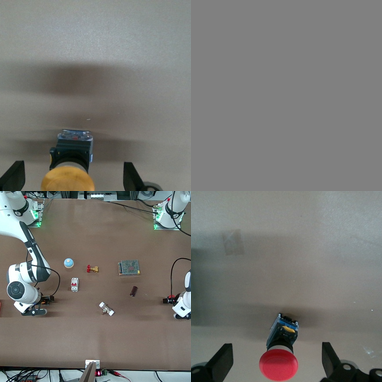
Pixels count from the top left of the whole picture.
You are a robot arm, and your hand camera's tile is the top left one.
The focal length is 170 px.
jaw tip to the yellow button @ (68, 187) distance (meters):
0.047
